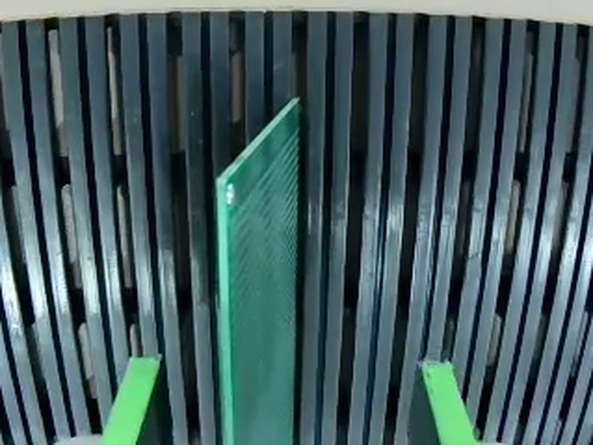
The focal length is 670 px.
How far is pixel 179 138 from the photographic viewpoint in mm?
176

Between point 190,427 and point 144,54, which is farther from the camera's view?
point 190,427

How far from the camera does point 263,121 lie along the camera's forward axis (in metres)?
0.171

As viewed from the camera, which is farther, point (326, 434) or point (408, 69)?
point (326, 434)

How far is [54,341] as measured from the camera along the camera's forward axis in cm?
19.0

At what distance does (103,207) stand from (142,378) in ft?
0.198

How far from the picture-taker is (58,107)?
17.0cm

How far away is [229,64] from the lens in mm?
167

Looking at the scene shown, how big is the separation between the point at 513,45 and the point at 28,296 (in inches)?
6.17

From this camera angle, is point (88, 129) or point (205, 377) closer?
point (88, 129)

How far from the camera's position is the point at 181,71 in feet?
0.555

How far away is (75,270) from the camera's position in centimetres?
18.7

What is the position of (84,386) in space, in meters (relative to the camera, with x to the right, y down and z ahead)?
(-0.066, 0.051, 0.197)

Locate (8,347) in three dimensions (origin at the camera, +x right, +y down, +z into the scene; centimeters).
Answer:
(-8.9, 3.9, 19.0)

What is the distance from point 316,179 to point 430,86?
0.039m

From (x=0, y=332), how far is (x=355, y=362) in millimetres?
108

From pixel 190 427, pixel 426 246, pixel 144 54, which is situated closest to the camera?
pixel 144 54

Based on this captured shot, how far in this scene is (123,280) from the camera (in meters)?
0.186

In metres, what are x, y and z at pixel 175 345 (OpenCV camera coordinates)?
(-0.035, 0.036, 0.192)

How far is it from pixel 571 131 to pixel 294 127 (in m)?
0.082

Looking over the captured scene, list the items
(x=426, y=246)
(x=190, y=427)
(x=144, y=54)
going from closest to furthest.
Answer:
(x=144, y=54), (x=426, y=246), (x=190, y=427)

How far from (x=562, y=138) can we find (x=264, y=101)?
8.5 cm

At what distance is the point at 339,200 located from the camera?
0.592 feet
